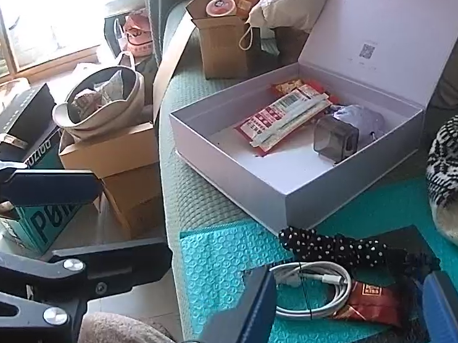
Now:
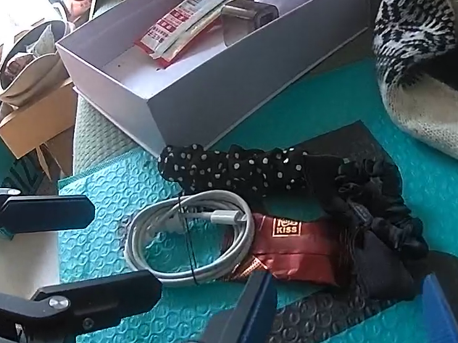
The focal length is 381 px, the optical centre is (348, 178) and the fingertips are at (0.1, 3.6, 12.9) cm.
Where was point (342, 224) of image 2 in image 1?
[404, 290]
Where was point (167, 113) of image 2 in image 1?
[293, 205]
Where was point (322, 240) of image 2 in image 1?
[393, 299]
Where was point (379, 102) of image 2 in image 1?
[429, 214]
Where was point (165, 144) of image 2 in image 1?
[287, 225]
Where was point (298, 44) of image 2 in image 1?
[375, 162]
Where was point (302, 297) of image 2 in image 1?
[377, 332]
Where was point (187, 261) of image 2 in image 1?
[301, 304]
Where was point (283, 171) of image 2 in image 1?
[370, 255]
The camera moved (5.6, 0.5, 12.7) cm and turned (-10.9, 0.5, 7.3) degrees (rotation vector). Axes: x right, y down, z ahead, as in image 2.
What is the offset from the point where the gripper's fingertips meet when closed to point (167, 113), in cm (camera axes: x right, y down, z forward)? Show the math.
In image 1: (293, 205)
Lens distortion: too large to triangulate
Depth ≈ 20.7 cm
Right of the camera ≈ -10.8 cm
Down from the camera ≈ -3.9 cm
Offset = (right, down, depth) - fingertips = (-10.8, -3.9, 20.7) - (0.1, 3.6, 12.9) = (-10.9, -7.5, 7.8) cm
Between the fingers? no
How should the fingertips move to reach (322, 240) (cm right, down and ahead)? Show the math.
In image 1: (393, 299)
Lens distortion: small
Corrected for the turn = (393, 299) rotated by (10.9, -0.5, -7.3) degrees = (398, 217)
Parallax in x = 398 - 322 = 76 px
Pixels from centre = 398 - 348 = 50 px
Depth = (focal length · move right - pixels from centre · move ahead) / parallax = (381 · 5.6 - 50 · 12.7) / 76 = (2133.6 - 635) / 76 = 1498.6 / 76 = 19.7 cm
Right of the camera = (x - centre x) · depth / focal length = (322 - 348) · 19.7 / 381 = -1.3 cm
Down from the camera = (y - centre y) · depth / focal length = (240 - 178) · 19.7 / 381 = 3.2 cm
Offset = (right, down, depth) - fingertips = (-1.3, 3.2, 19.7) - (0.1, 3.6, 12.9) = (-1.4, -0.4, 6.8) cm
Between the fingers? no
